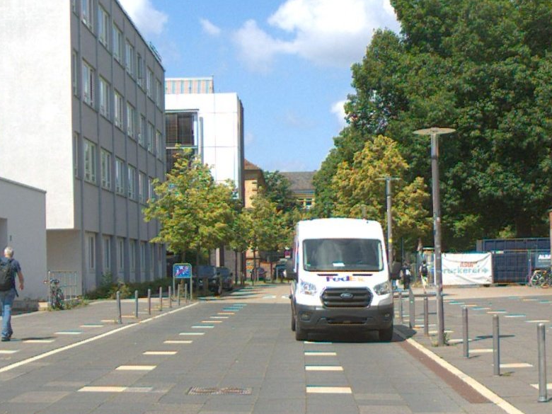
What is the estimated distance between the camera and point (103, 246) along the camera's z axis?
60401mm

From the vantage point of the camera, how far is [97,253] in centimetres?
5799

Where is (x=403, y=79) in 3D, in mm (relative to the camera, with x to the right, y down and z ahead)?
(8243, -7858, 74282)

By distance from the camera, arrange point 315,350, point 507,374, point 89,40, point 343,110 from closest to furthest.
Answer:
point 507,374, point 315,350, point 89,40, point 343,110

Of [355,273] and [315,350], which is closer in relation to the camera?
[315,350]

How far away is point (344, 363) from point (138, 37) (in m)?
59.6

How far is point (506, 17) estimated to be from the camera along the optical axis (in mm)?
70310

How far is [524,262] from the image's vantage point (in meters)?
66.9

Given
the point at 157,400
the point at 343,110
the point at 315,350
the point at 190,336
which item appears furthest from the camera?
the point at 343,110

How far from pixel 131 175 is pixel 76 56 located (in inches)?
693

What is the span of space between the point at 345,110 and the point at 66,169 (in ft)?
103

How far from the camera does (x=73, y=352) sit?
20.0 m

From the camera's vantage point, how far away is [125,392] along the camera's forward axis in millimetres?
13511

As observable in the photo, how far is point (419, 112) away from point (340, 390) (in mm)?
57092

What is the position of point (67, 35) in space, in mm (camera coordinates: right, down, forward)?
(-9400, -7378, 52070)

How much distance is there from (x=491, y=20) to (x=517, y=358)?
179ft

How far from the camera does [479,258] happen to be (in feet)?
218

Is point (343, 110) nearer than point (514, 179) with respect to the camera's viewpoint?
No

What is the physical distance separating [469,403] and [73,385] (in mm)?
5095

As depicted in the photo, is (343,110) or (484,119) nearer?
(484,119)

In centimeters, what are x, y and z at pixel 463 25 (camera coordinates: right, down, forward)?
(1143, -1058, 7029)

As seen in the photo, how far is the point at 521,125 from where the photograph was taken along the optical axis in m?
68.2

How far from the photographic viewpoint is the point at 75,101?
52905 mm
